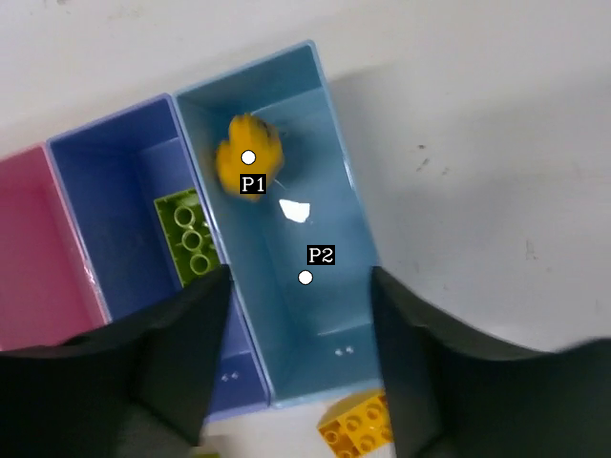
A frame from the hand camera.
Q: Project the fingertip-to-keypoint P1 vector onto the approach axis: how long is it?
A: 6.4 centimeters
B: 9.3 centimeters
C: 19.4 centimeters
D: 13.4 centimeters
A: A: 6.4 centimeters
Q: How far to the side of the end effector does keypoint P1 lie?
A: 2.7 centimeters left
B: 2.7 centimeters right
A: A: 2.7 centimeters left
